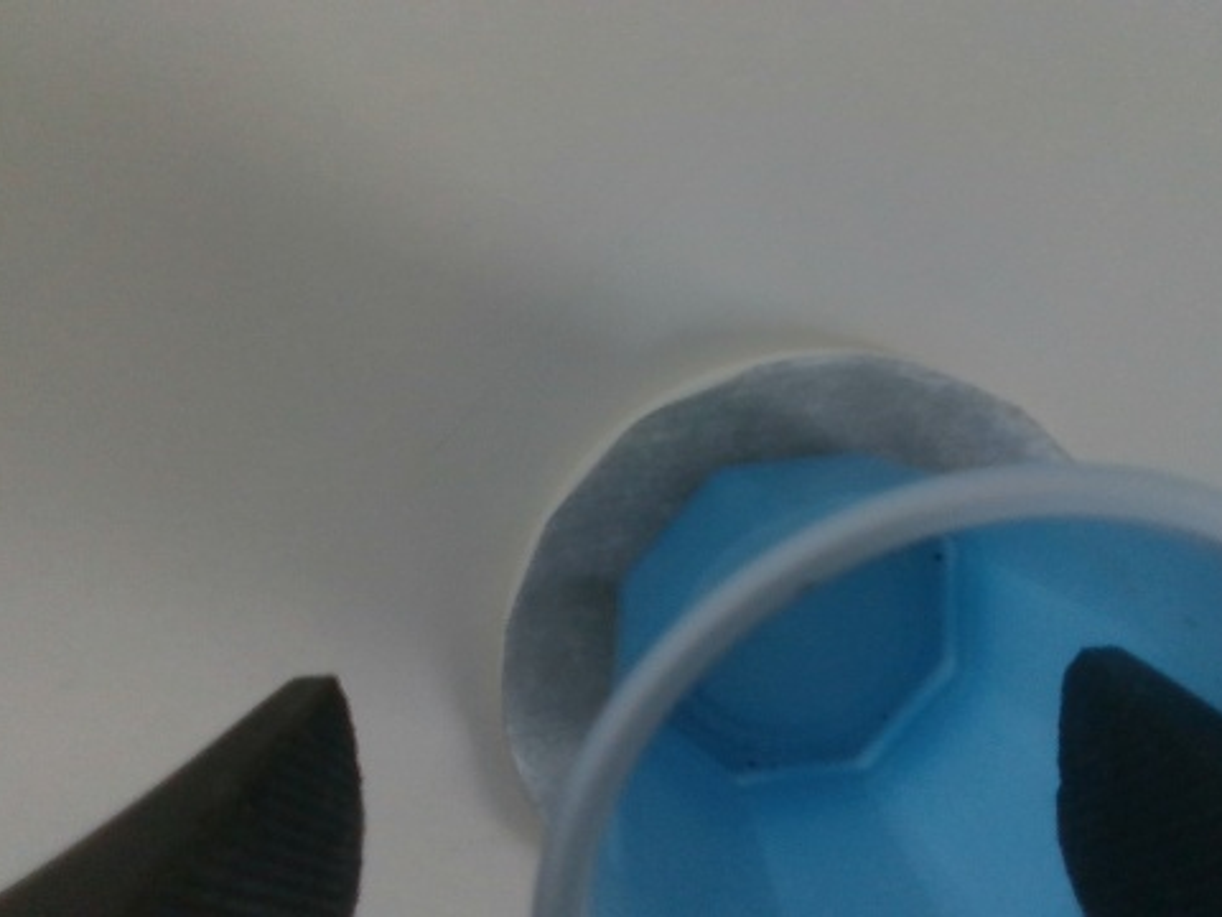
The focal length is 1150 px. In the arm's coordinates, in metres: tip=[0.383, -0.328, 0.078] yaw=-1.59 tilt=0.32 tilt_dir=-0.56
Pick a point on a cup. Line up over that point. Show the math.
Cup: at (983, 689)
Going straight down, the gripper lands at: (679, 658)
Offset right in the picture ≈ 0.043 m
Offset up in the picture ≈ -0.009 m
Picture right, in the arm's axes = (cos(yaw), sin(yaw)) = (cos(-1.59), sin(-1.59)) = (-0.019, -1.000)
Picture up, in the arm's axes = (-sin(yaw), cos(yaw)) = (1.000, -0.019)
Move = offset right · picture right + offset up · picture up = 0.043 · (-0.019, -1.000) + (-0.009) · (1.000, -0.019) = (-0.010, -0.043) m
New position = tip + move = (0.383, -0.328) + (-0.010, -0.043) = (0.373, -0.371) m
Length of the move = √((-0.010)² + (-0.043)²) = 0.044 m
Lined up before the move (within 0.02 m)? 0.044 ≥ 0.02, so no
